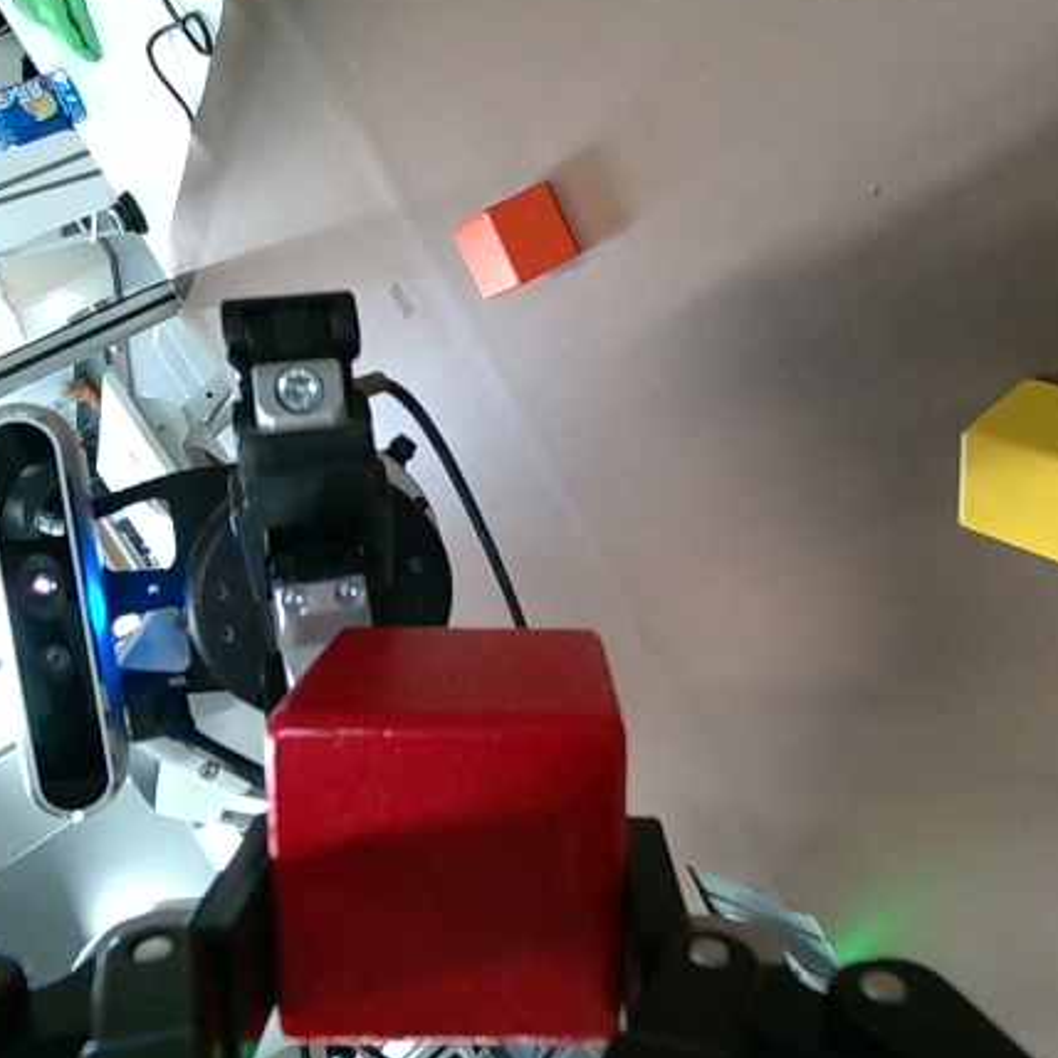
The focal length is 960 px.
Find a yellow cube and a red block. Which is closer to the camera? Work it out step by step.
Yellow cube: at (1051, 461), depth ~ 34.1 cm
Red block: at (448, 762), depth ~ 13.3 cm
Comparison: 13.3 < 34.1
Closer: red block
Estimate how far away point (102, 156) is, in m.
1.28
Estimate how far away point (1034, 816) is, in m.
0.52
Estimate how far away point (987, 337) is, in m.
0.39
